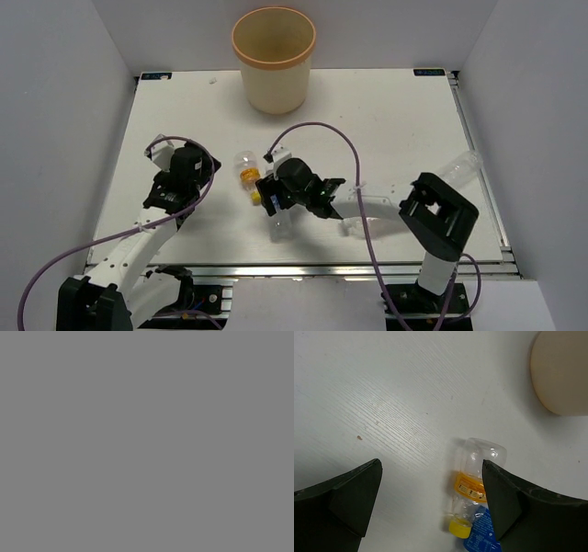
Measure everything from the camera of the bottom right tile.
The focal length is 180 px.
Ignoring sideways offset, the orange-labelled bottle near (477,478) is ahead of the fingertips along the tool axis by 4.5cm.
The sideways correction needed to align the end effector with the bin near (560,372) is 22.3cm to the right.
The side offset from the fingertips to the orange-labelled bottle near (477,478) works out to 6.4cm to the right.
